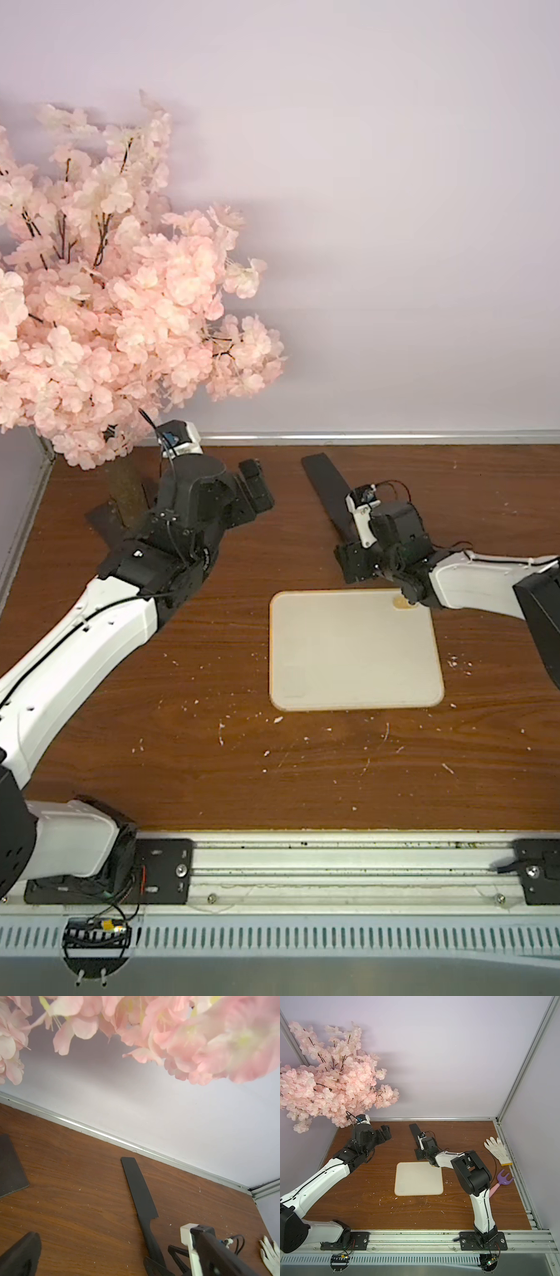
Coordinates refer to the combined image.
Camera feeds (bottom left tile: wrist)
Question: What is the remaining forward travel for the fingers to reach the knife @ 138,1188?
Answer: 10.9 in

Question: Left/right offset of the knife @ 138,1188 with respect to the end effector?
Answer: 2.3 in to the right

